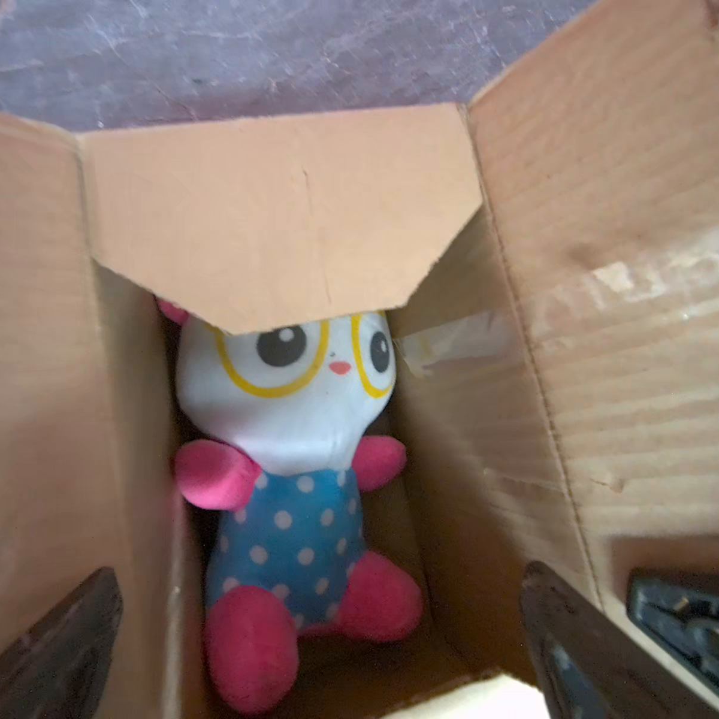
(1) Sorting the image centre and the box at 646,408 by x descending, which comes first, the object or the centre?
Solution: The object.
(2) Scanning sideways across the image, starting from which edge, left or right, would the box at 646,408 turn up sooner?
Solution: Right.
